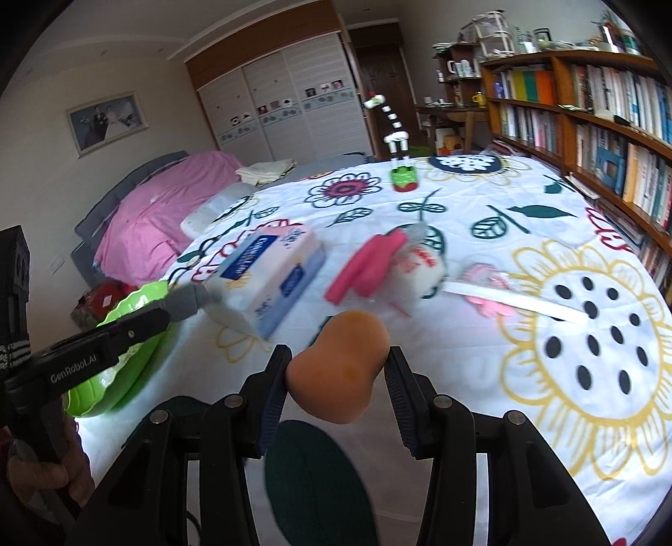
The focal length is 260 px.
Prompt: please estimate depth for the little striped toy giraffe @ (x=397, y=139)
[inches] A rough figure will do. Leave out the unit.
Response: 14

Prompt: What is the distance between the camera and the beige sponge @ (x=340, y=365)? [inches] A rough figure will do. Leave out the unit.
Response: 4

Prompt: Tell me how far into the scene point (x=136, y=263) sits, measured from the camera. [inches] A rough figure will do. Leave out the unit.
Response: 48

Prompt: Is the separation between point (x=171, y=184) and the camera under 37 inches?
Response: No.

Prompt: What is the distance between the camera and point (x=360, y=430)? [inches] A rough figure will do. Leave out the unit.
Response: 6

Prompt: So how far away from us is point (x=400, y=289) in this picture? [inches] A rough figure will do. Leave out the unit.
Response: 8

